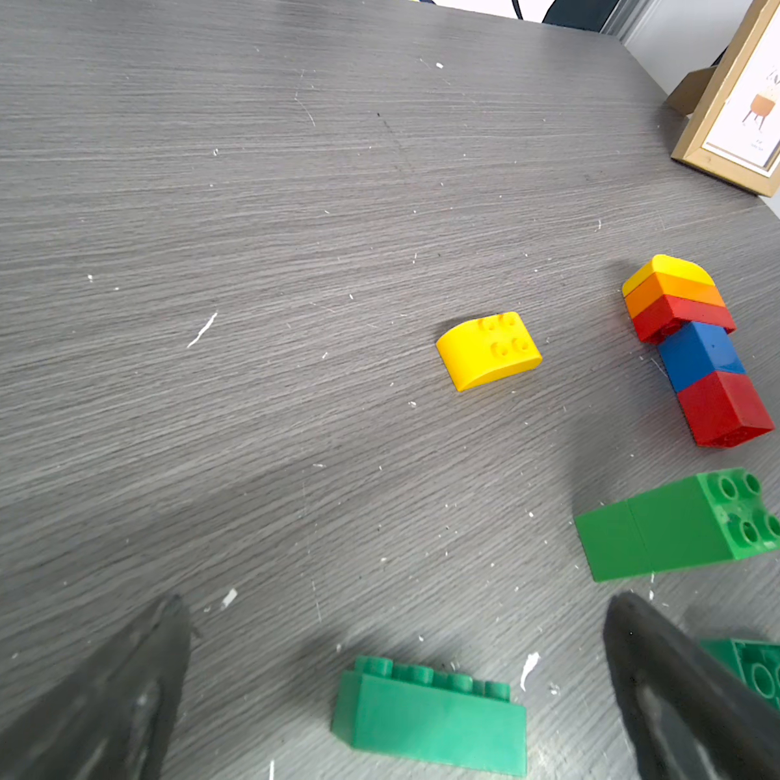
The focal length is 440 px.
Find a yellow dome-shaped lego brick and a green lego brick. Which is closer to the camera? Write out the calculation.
Yellow dome-shaped lego brick: at (489, 350), depth ≈ 24.8 cm
Green lego brick: at (419, 713), depth ≈ 14.4 cm
Comparison: 14.4 < 24.8
Closer: green lego brick
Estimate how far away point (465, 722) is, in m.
0.148
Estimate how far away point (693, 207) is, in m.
0.483
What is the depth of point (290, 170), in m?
0.294
